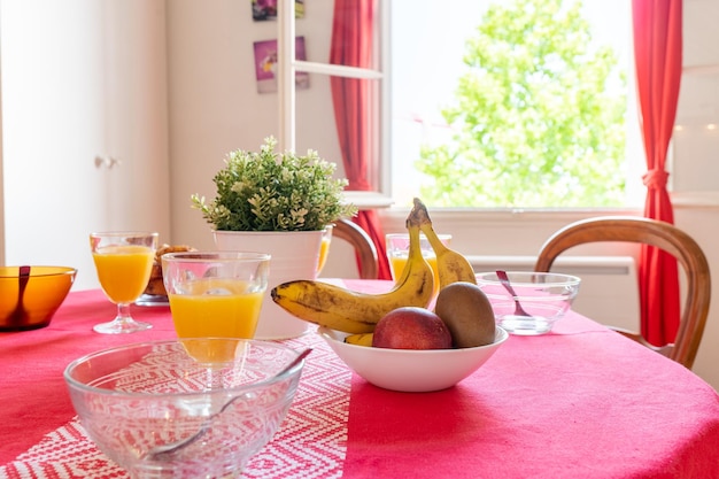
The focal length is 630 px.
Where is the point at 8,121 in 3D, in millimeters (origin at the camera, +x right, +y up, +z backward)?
(-1189, 401, -2121)

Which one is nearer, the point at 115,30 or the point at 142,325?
the point at 142,325

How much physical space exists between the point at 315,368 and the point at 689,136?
8.12 ft

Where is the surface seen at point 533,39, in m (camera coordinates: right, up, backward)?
(1.15, 1.32, -4.14)

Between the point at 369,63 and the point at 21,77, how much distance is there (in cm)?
146

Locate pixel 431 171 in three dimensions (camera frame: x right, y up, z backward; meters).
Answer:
(0.48, 0.46, -4.22)

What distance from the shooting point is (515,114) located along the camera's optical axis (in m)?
4.21

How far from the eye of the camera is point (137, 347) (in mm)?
586

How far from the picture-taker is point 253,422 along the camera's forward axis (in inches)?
17.8

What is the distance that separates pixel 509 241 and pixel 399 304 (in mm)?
2274

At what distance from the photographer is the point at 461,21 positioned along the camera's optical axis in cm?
385

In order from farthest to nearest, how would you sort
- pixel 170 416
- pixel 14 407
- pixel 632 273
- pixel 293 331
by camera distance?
pixel 632 273 > pixel 293 331 > pixel 14 407 > pixel 170 416

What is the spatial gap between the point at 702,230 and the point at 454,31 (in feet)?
6.23

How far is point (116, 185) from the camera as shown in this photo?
9.16 ft

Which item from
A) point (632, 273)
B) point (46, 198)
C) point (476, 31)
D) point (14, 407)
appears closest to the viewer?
point (14, 407)

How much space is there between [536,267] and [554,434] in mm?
1184

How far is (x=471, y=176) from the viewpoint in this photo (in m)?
4.26

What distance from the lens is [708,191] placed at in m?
2.68

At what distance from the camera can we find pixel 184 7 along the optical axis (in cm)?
320

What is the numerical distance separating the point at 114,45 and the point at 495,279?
2.30m

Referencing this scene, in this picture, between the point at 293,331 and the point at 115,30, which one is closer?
the point at 293,331

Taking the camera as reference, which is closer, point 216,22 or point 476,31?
point 216,22

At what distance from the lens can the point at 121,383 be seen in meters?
0.58
